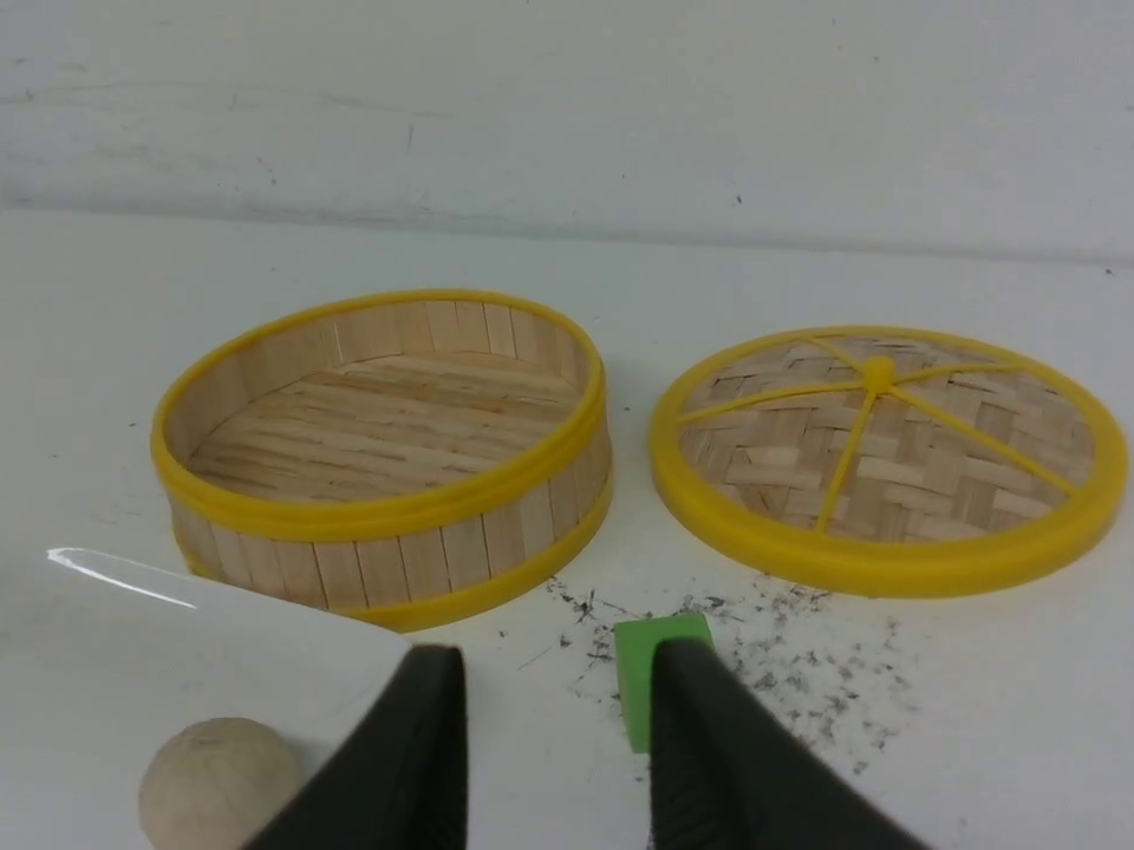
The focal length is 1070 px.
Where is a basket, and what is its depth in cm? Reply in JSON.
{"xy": [379, 438], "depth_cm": 55.5}
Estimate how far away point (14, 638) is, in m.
0.48
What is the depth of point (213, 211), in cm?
98.5
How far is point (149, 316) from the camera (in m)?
0.80
